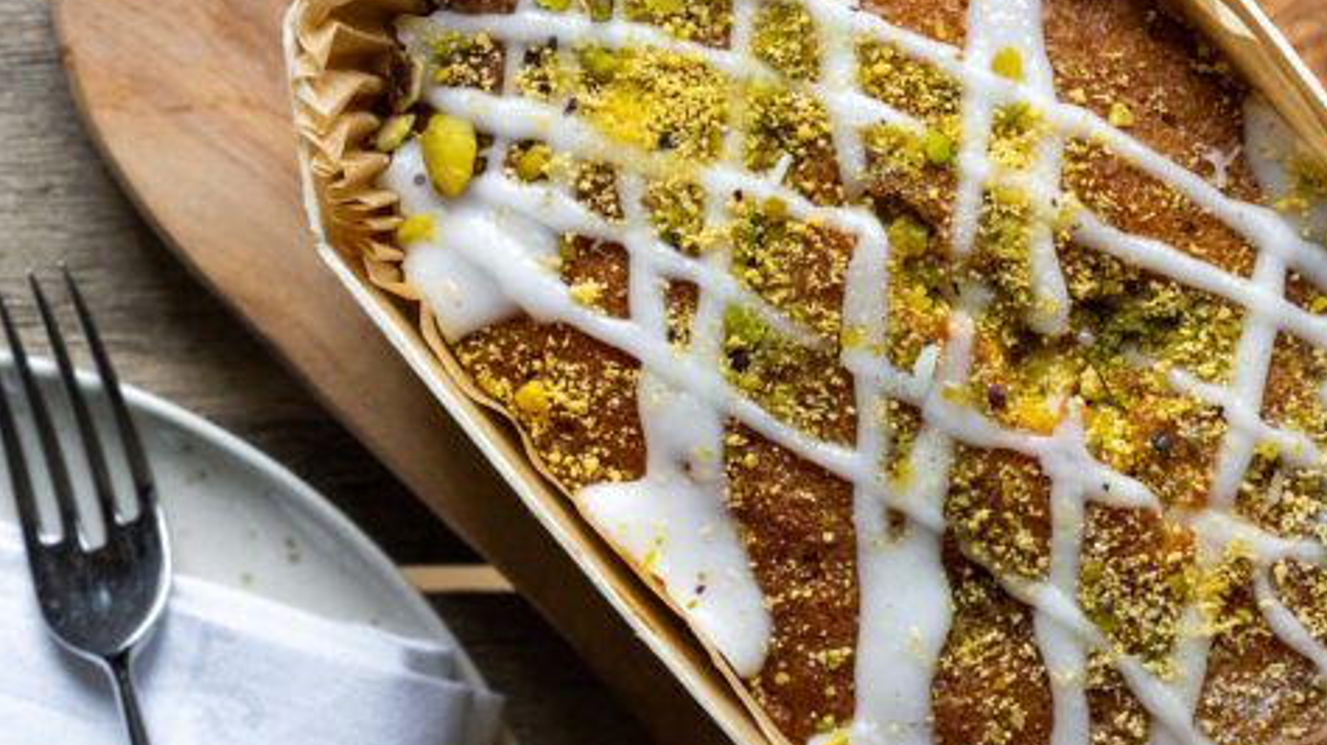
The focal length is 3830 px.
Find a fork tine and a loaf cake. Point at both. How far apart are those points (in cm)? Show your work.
Fork tine: pixel (79, 404), depth ≈ 55.0 cm
Loaf cake: pixel (956, 365), depth ≈ 53.4 cm
Offset in the image plane ≈ 12.6 cm
Depth offset = 55.0 − 53.4 = 1.6 cm
Total distance = √(offset in the image plane² + depth offset²) = √(12.6² + 1.6²) = 12.7 cm
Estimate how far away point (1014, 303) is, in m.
0.535
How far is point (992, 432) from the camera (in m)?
0.534
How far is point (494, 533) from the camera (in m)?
0.555
